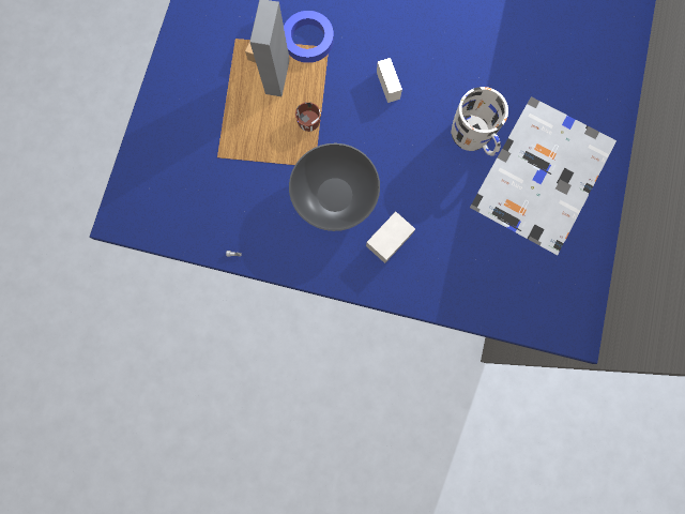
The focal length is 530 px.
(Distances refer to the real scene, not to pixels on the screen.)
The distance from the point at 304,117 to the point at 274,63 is 14.9 cm.
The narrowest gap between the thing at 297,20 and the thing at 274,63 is 0.8 cm.
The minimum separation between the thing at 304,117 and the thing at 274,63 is 5.7 cm.
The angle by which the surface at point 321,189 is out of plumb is 87°.
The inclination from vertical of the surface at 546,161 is 90°.
